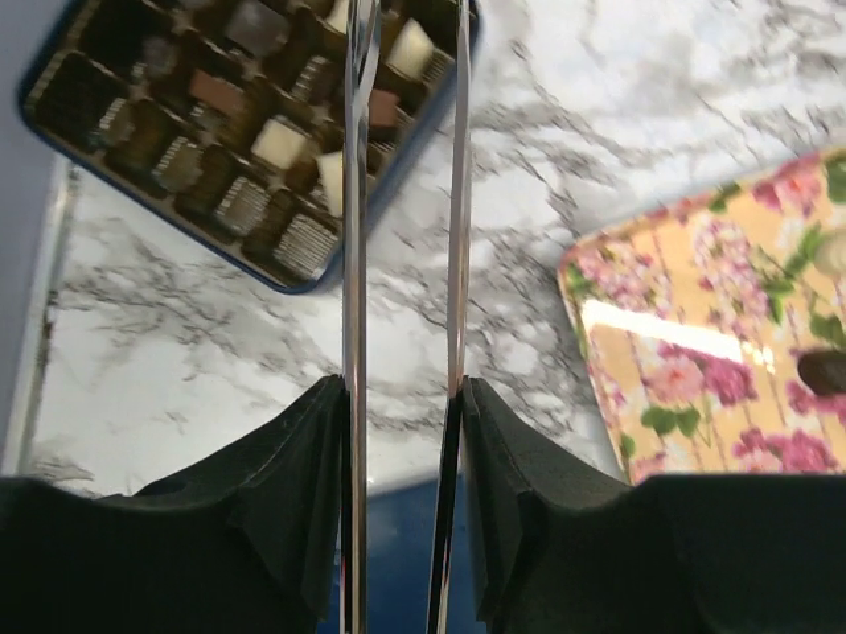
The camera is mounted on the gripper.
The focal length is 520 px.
Right or left: which way to slide the gripper toward the floral tray at (701, 300)?
1) left 2) right
Answer: 2
Exercise: find the lateral displacement from the fingertips to the chocolate at (213, 91).
1) right by 10.8 cm 2) left by 10.8 cm
Answer: 2
In the direction the gripper is pointing, how far off is the chocolate at (213, 91)?
1) 33.9 cm 2) 59.9 cm 3) 10.9 cm 4) 19.2 cm
Answer: 4
Would a 30 cm advance of the TCP along its approach vector fall short of the floral tray at (701, 300)?
1) Yes 2) No
Answer: 2
